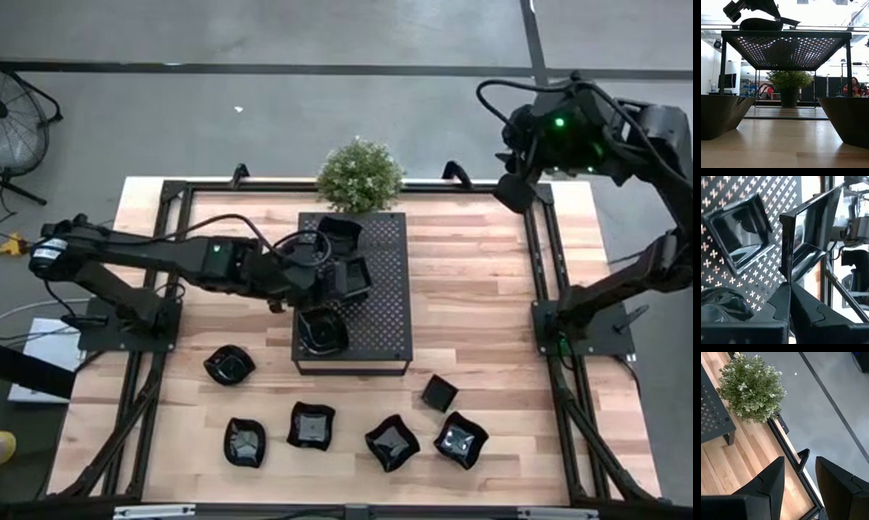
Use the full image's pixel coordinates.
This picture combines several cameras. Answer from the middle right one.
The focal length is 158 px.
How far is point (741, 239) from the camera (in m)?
0.164
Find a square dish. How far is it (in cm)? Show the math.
Pixel: (739, 230)
Opposite edges: (729, 203), (757, 258)
Size in the image = √((757 − 729)² + (258 − 203)²) = 62 px
Actual size ≈ 6.2 cm
Depth = focal length × actual size / size in the image = 158 × 6.2 / 62 = 15.8 cm
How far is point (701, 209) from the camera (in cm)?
14.0
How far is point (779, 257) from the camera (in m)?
0.219
